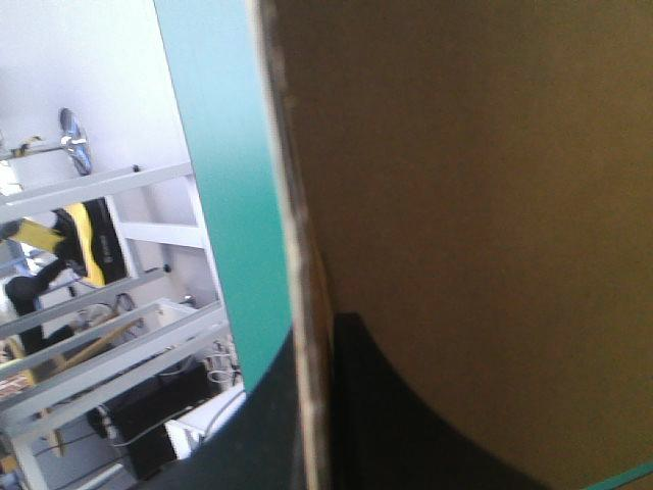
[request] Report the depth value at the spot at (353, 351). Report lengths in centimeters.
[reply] 9.6 centimeters.
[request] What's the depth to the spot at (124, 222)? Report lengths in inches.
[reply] 92.9 inches.
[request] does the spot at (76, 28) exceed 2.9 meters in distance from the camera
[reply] No.
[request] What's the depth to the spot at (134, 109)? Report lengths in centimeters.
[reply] 210.5 centimeters.
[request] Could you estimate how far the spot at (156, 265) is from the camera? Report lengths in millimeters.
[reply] 2406 millimeters.
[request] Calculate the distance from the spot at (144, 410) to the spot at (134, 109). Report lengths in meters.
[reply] 1.274 meters.
